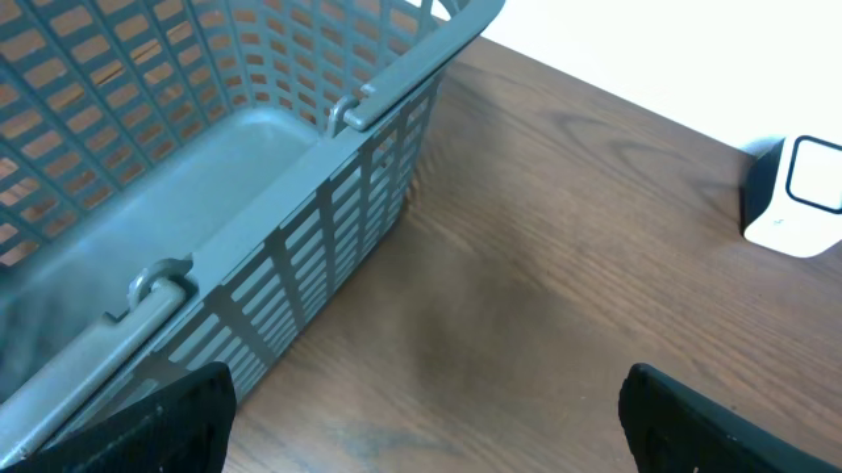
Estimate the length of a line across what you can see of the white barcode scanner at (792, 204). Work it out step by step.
True size: about 13.9 cm
Endpoints: (792, 137), (792, 255)
Size in the image = 255 - 137 = 118 px
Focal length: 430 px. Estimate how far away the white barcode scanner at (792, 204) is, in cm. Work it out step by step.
Depth = focal length * true size / size in the image = 430 * 13.9 / 118 = 50.7 cm
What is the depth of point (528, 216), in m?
0.50
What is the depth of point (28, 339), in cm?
36.0
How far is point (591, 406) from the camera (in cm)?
40.6
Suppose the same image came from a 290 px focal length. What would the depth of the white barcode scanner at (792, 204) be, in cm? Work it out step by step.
Depth = focal length * true size / size in the image = 290 * 13.9 / 118 = 34.2 cm
